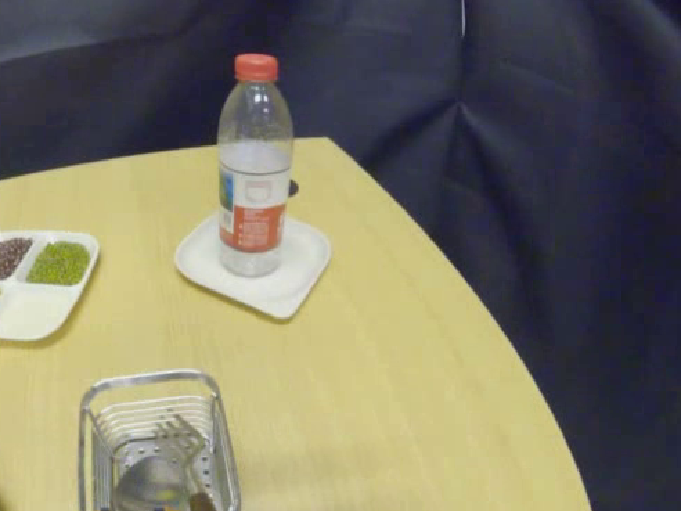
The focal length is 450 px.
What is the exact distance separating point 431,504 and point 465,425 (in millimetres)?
80

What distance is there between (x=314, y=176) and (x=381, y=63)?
352 mm

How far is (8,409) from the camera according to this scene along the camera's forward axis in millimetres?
244

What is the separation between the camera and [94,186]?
529mm

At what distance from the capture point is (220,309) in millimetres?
376

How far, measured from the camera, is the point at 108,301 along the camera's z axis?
35.9cm

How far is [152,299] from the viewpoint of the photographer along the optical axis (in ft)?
1.217

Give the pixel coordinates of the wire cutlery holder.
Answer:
[158, 441]

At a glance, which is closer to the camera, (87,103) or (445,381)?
(445,381)

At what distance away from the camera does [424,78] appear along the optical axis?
2.608 feet

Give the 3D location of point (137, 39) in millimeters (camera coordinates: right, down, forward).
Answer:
(-273, -419, 596)

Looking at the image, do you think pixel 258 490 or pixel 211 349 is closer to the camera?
pixel 258 490

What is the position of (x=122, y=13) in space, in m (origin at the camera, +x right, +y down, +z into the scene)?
(-0.279, -0.464, 0.555)

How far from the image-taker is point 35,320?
308 mm

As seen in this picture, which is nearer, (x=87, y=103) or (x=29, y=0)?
(x=29, y=0)

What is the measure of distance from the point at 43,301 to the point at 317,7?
696mm

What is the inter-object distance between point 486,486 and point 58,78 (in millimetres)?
812

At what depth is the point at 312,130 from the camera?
32.35 inches
